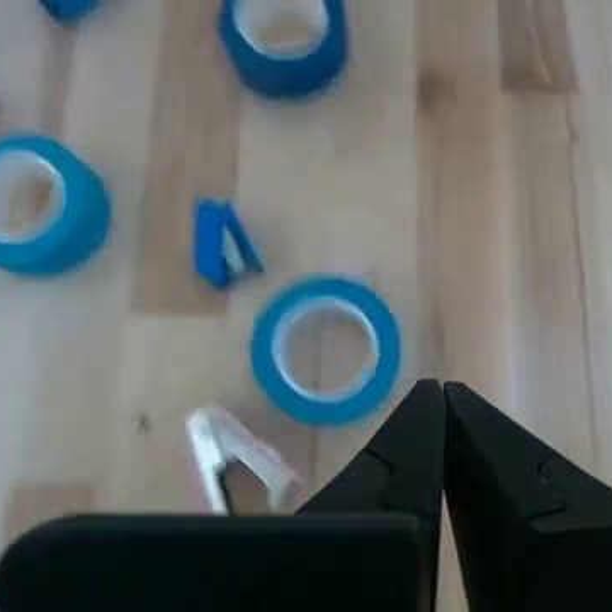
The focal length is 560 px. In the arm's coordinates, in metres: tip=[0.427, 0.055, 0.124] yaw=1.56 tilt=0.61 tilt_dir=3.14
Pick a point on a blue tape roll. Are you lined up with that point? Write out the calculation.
Blue tape roll: pixel (327, 408)
Spot straight below the gripper: (416, 427)
Gap right in the picture ≈ -0.037 m
Gap up in the picture ≈ 0.007 m
Picture right, in the arm's axes = (cos(yaw), sin(yaw)) = (cos(1.56), sin(1.56)) = (0.011, 1.000)
Picture up, in the arm's axes = (-sin(yaw), cos(yaw)) = (-1.000, 0.011)
Move = gap right · picture right + gap up · picture up = -0.037 · (0.011, 1.000) + 0.007 · (-1.000, 0.011) = (-0.007, -0.037) m
New position = tip + move = (0.427, 0.055) + (-0.007, -0.037) = (0.420, 0.018) m
Distance to move = √((-0.007)² + (-0.037)²) = 0.038 m
Lined up (within 0.02 m)? 0.038 ≥ 0.02, so no
